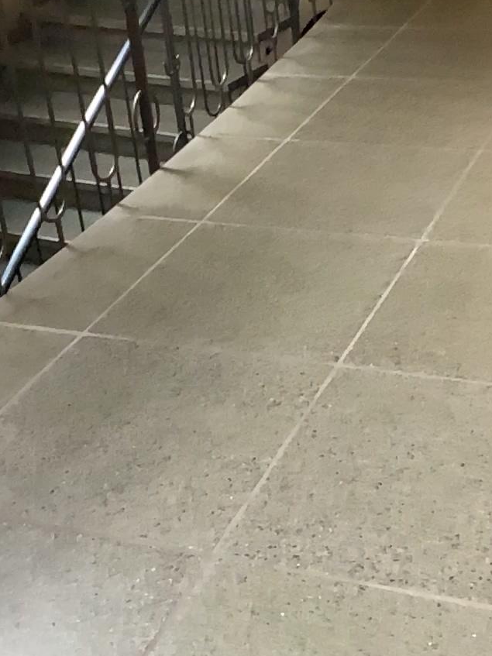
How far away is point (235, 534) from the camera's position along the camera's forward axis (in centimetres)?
238

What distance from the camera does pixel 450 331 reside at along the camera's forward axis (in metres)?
2.94

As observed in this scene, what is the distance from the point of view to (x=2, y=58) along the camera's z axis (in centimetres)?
350

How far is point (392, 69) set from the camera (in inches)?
185

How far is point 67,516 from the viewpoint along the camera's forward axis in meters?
2.49

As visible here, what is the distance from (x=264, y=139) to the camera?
418 centimetres

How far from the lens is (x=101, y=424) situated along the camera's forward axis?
9.08 feet

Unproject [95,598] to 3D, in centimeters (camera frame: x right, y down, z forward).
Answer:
(-26, 47, 227)

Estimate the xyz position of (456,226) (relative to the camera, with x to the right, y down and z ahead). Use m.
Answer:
(0.59, -0.28, 3.43)

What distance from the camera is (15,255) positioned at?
335 centimetres

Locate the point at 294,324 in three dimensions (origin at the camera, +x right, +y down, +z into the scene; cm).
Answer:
(12, -1, 305)

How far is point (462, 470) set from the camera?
2466mm
